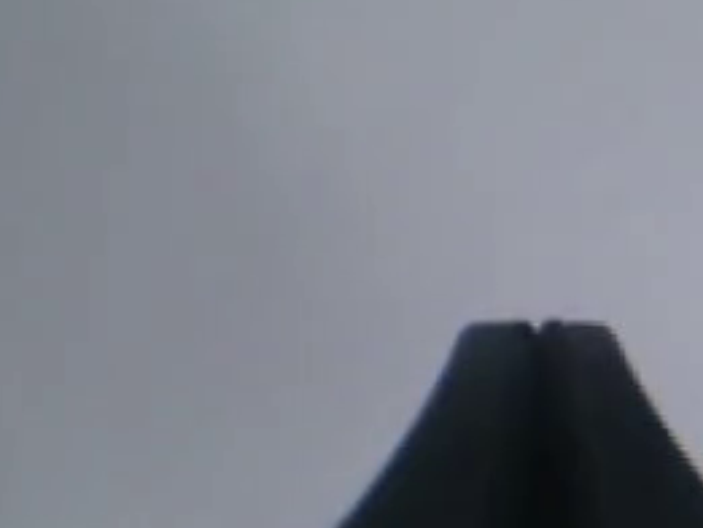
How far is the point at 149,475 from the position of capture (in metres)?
0.562

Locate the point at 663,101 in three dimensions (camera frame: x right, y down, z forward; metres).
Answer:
(0.119, -0.061, 0.498)

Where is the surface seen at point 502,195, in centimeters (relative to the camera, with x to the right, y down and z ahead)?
(5.7, -2.6, 50.9)

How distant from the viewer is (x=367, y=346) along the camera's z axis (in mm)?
538

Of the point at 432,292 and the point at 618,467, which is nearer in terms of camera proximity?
the point at 618,467

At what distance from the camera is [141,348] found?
55.2 cm

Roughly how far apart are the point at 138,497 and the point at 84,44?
0.181 meters

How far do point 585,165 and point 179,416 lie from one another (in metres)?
0.190

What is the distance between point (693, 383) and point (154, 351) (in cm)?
21.4

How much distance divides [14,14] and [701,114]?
26.6 cm

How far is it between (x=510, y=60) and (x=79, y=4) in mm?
167

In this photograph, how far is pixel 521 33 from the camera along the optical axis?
1.622ft

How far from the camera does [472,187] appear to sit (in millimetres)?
509

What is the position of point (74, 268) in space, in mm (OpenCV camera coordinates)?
(-107, 0, 546)

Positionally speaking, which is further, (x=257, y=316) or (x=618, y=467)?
(x=257, y=316)

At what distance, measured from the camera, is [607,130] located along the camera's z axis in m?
0.500

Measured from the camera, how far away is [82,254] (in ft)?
1.787

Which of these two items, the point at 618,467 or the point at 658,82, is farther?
the point at 658,82

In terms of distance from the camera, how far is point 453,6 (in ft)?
1.624

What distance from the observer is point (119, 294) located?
54.7 centimetres

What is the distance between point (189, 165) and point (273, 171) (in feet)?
0.108
